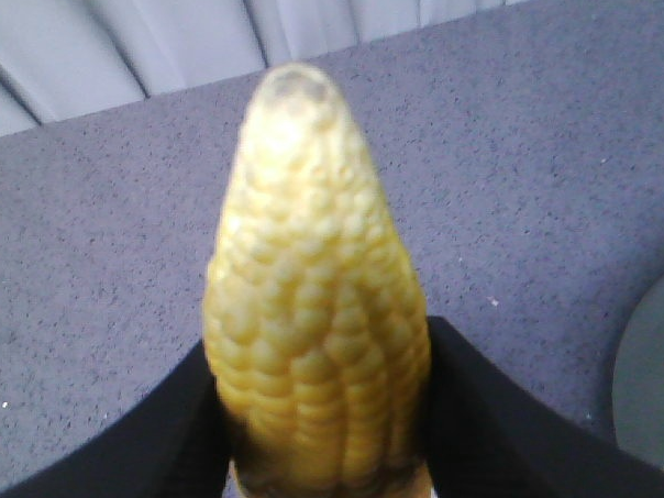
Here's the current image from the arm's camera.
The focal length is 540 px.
Query: Is the surface at (x=311, y=84) more distant from the camera than 3cm? Write 1 for yes and 0 for no.
Result: 1
Query: Measure the surface at (x=269, y=46) to the surface at (x=114, y=484), straight line. Round it.
Result: Approximately 52cm.
Query: Can you measure the surface at (x=74, y=244) to the surface at (x=146, y=300)? Round it.
Result: Approximately 10cm.
Query: closest to cam between the surface at (x=61, y=412) and the surface at (x=418, y=68)?
Result: The surface at (x=61, y=412).
Query: How far is the surface at (x=146, y=300) from where the picture was taken? Round it.
Result: Approximately 44cm.
Query: From where the camera sits, does the surface at (x=269, y=46) lie nearer than the surface at (x=114, y=484)? Write 1 for yes and 0 for no.
Result: 0
Query: Tell me if the surface at (x=74, y=244) is beyond 20cm from the camera. Write 1 for yes and 0 for no.
Result: 1
Query: The surface at (x=61, y=412) to the surface at (x=311, y=84), how far? Round it.
Result: Approximately 42cm.
